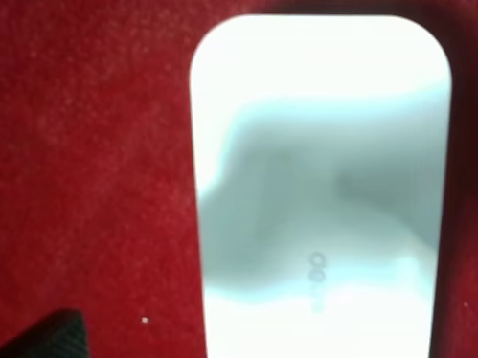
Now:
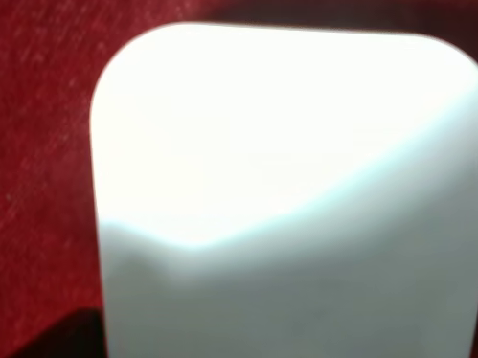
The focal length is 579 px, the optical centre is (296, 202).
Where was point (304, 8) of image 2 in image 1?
[321, 8]
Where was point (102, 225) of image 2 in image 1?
[197, 147]
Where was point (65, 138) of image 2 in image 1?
[162, 105]
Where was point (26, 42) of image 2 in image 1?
[138, 40]
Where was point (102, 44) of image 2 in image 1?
[188, 39]
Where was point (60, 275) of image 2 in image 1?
[155, 206]
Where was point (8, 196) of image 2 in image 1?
[121, 148]
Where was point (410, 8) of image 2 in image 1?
[392, 5]
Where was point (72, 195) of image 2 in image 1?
[165, 146]
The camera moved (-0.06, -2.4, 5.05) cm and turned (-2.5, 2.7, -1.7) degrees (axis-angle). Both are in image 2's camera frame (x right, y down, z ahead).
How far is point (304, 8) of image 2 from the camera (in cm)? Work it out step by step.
In image 1: (321, 8)
Lens distortion: small
Corrected for the turn = (321, 8) rotated by (2.5, -2.7, 1.7) degrees = (300, -20)
Disparity in y = -20 − 8 = -28 px
Pixels from centre = -20 − 202 = -222 px
Depth = (focal length × move down − pixels from centre × move ahead) / disparity = (579 × (-2.4) − (-222) × 5.05) / (-28) = (-1389.6 − (-1121.1)) / (-28) = -268.5 / (-28) = 9.6 cm
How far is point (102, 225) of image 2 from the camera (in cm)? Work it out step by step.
In image 1: (197, 147)
Lens distortion: small
Corrected for the turn = (197, 147) rotated by (2.5, -2.7, 1.7) degrees = (170, 117)
Disparity in y = 117 − 225 = -108 px
Pixels from centre = 117 − 202 = -85 px
Depth = (focal length × move down − pixels from centre × move ahead) / disparity = (579 × (-2.4) − (-85) × 5.05) / (-108) = (-1389.6 − (-429.25)) / (-108) = -960.35 / (-108) = 8.9 cm
